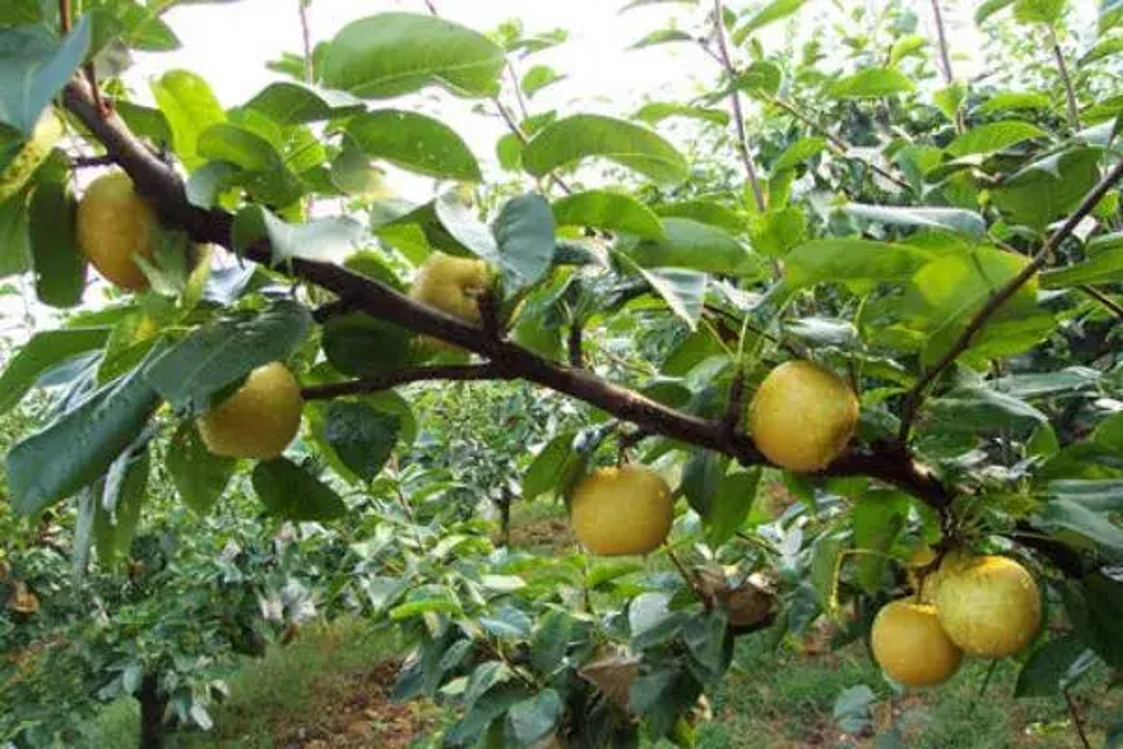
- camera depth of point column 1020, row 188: 1.272 m
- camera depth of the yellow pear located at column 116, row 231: 1.134 m
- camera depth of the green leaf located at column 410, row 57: 1.096 m
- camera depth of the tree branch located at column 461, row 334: 1.170 m
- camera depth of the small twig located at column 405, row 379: 1.223 m
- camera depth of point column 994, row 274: 1.179 m
